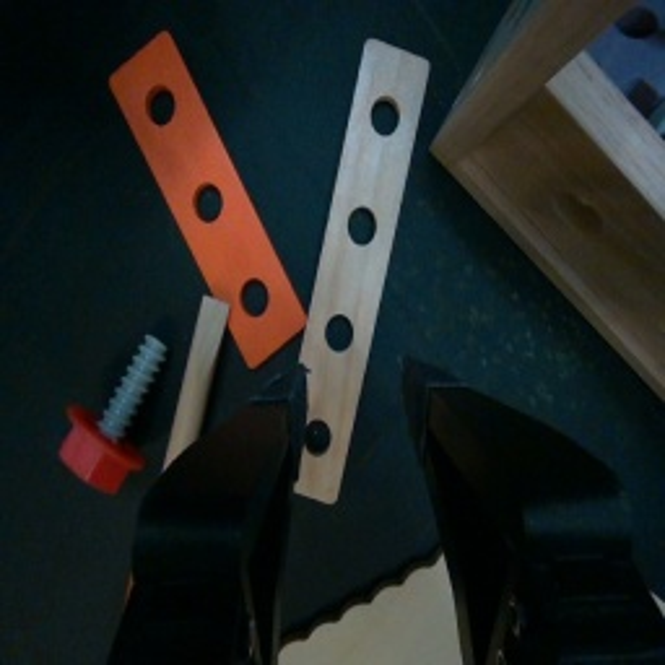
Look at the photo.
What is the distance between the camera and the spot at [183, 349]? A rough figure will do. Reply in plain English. The estimated depth of the spot at [183, 349] from the camera is 20cm.
